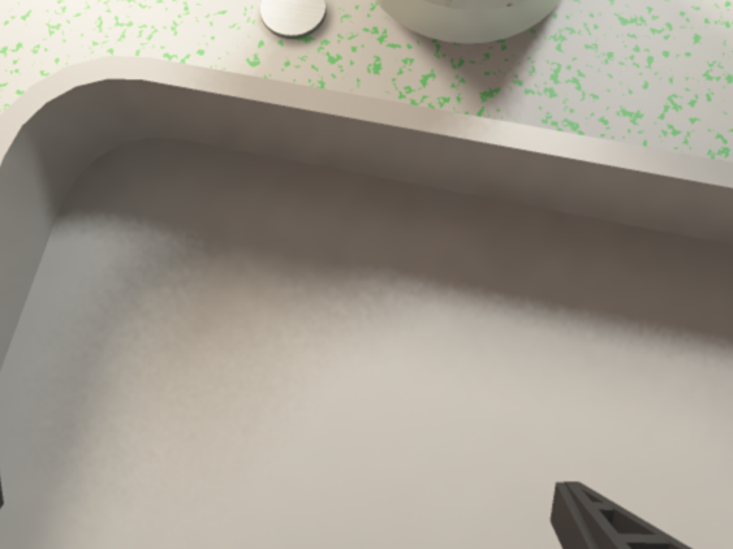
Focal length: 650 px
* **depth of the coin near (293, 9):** 7.9 inches
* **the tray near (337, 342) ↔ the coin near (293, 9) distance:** 4.1 inches
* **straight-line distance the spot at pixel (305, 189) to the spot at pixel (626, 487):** 4.4 inches
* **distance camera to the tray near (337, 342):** 6.7 inches
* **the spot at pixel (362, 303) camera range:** 6.8 inches
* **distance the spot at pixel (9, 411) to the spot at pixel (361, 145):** 4.5 inches
